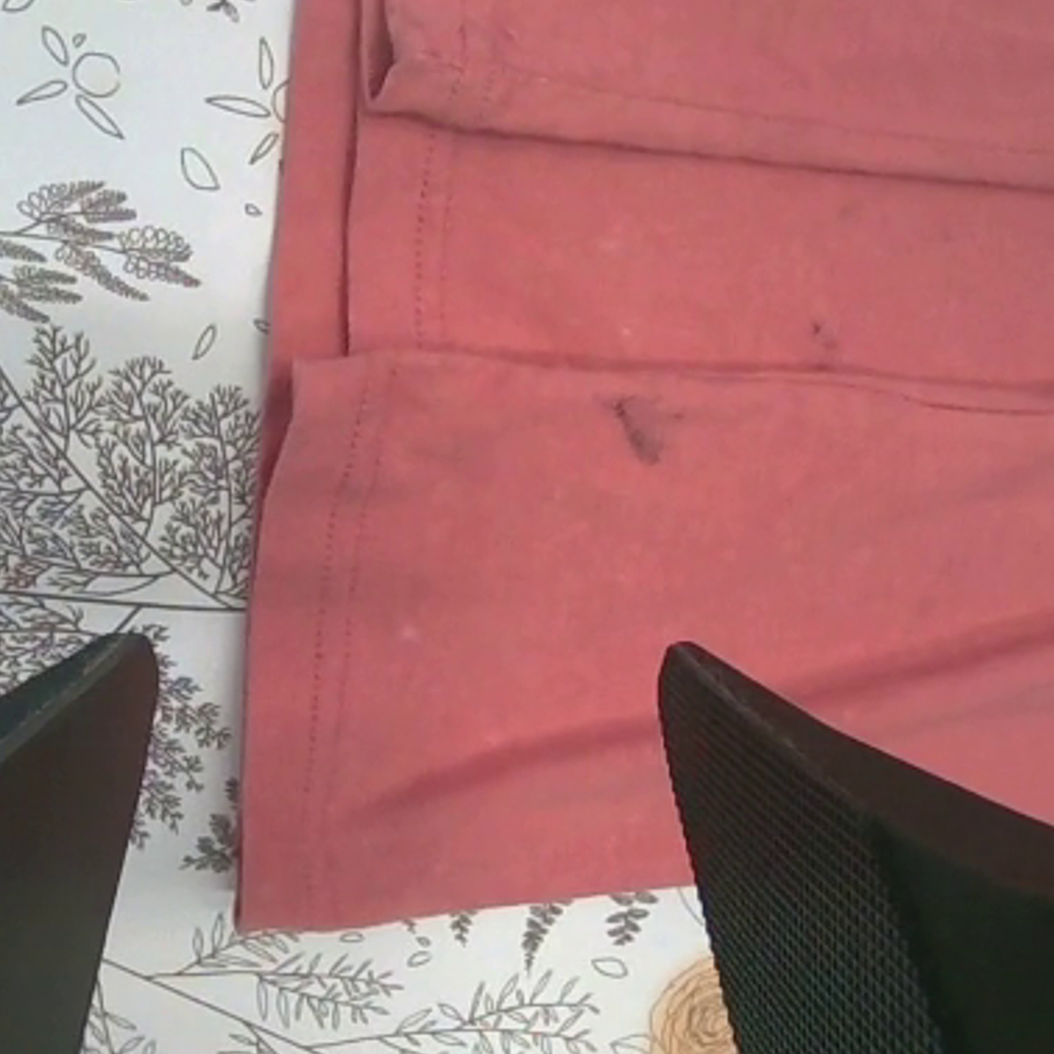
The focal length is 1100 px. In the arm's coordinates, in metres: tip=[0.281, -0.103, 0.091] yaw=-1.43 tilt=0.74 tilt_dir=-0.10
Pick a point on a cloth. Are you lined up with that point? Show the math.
Cloth: at (927, 414)
Spot straight below the gripper: (326, 568)
Offset right in the image: about 0.130 m
Offset up in the image: about 0.029 m
Image right, in the arm's axes = (cos(yaw), sin(yaw)) = (cos(-1.43), sin(-1.43)) = (0.140, -0.990)
Image up, in the arm's axes = (-sin(yaw), cos(yaw)) = (0.990, 0.140)
Move = offset right * image right + offset up * image up = 0.130 * (0.140, -0.990) + 0.029 * (0.990, 0.140) = (0.047, -0.125) m
Goal = tip + move = (0.281, -0.103) + (0.047, -0.125) = (0.328, -0.228) m
Distance to move = sqrt(0.047^2 + (-0.125)^2) = 0.134 m
Lined up (within 0.02 m)? 0.134 >= 0.02, so no
